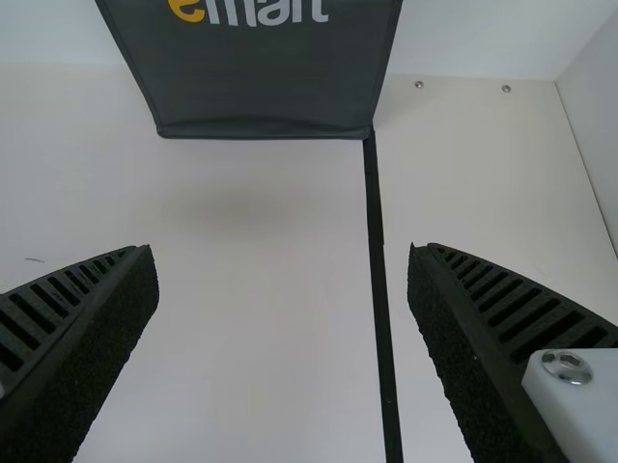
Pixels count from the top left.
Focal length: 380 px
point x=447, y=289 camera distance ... 9.1 cm
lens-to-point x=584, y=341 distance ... 7.3 cm
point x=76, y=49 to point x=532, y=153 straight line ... 68.5 cm
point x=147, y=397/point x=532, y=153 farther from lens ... Point x=532, y=153
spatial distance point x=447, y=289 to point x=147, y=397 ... 39.1 cm
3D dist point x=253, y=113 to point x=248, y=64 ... 8.2 cm
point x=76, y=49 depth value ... 55.6 cm
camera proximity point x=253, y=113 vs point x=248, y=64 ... Point x=248, y=64
